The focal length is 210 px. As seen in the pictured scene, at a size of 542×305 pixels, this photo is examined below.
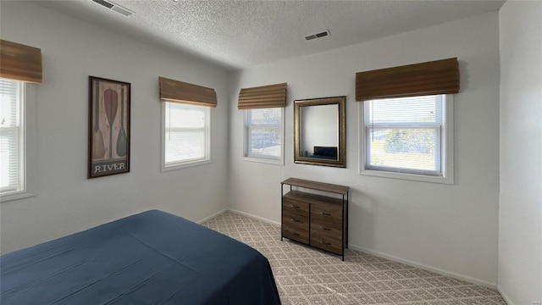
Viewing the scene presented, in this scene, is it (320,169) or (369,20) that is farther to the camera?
(320,169)

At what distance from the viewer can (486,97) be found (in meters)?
2.07

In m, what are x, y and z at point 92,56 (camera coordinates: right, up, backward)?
(-1.96, 1.06, -2.27)

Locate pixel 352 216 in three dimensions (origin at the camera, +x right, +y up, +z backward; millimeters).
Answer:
(1109, -868, -2805)

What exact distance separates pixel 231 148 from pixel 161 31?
217cm

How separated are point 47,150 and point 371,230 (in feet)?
12.1

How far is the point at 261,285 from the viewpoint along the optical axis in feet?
4.43

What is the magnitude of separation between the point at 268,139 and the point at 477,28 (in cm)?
282

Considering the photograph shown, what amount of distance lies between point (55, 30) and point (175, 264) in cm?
252

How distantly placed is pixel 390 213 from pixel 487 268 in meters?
0.95

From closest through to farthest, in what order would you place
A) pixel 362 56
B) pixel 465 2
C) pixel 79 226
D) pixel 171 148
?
pixel 465 2 → pixel 79 226 → pixel 362 56 → pixel 171 148

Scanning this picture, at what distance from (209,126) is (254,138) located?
2.72ft

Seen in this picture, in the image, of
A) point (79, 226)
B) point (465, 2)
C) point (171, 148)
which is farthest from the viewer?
point (171, 148)

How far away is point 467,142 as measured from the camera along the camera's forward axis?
2.16 m

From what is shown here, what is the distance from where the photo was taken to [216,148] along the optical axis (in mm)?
3852

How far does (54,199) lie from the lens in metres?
2.05

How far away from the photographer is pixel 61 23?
2.05 meters

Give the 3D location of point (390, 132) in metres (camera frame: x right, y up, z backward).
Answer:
(1.50, 0.25, -2.59)

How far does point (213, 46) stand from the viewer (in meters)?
2.81

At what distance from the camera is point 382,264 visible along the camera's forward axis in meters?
2.47

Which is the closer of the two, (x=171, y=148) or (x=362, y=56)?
(x=362, y=56)

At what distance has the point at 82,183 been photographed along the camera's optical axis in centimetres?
224

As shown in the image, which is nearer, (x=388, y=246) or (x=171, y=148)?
(x=388, y=246)
